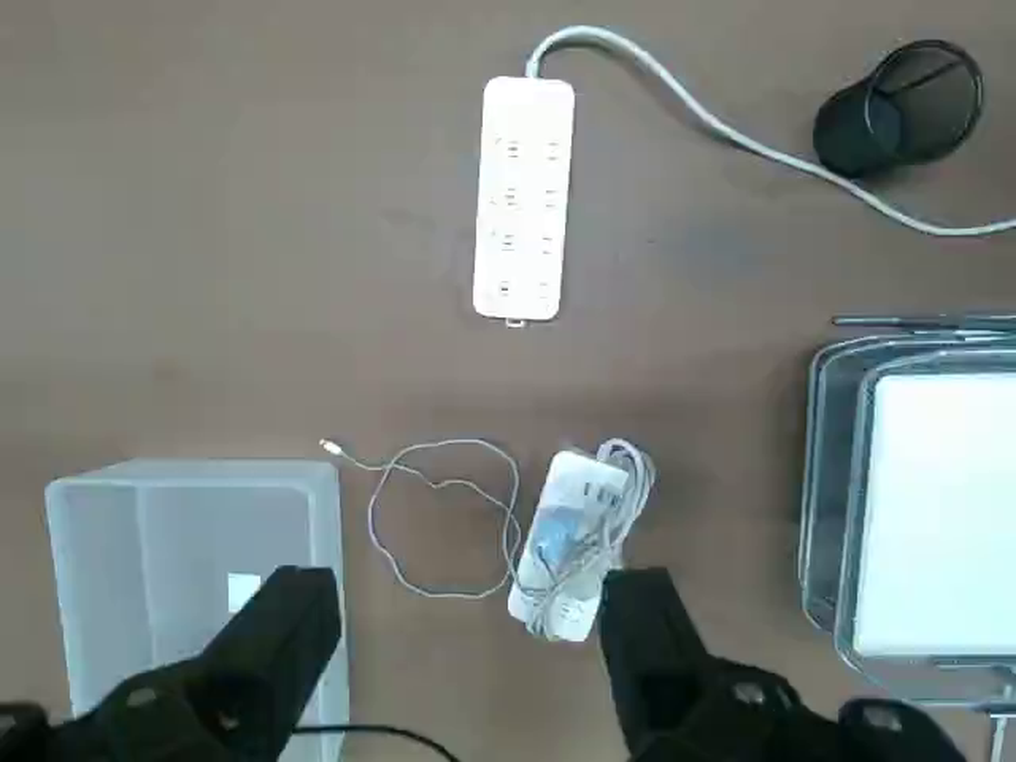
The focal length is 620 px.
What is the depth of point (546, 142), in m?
0.550
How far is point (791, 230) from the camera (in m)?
0.577
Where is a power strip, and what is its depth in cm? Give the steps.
Position in the image: (527, 111)
Opposite edges: (515, 324), (530, 79)
Size in the image = √((530 - 515)² + (324 - 79)²) = 245 px
Actual size ≈ 21.8 cm
Depth = focal length · actual size / size in the image = 620 · 21.8 / 245 = 55.2 cm
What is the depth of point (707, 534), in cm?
63.1
